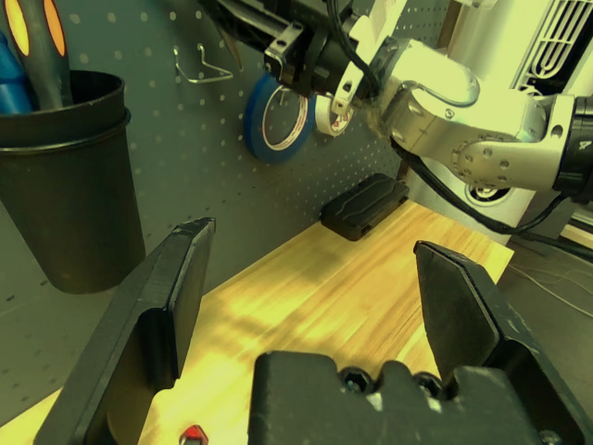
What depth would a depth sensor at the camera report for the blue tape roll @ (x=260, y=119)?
0.393 m.

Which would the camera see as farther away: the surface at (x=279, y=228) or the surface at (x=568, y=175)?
The surface at (x=279, y=228).

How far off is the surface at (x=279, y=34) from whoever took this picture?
0.244 m.

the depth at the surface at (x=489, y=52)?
0.787 m.

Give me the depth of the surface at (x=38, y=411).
0.352 m.

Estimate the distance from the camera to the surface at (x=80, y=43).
0.243 m.

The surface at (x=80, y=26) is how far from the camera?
0.239 m.

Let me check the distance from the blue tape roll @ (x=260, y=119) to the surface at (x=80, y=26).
0.188 m.

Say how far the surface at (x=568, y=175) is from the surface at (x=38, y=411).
0.483 m.

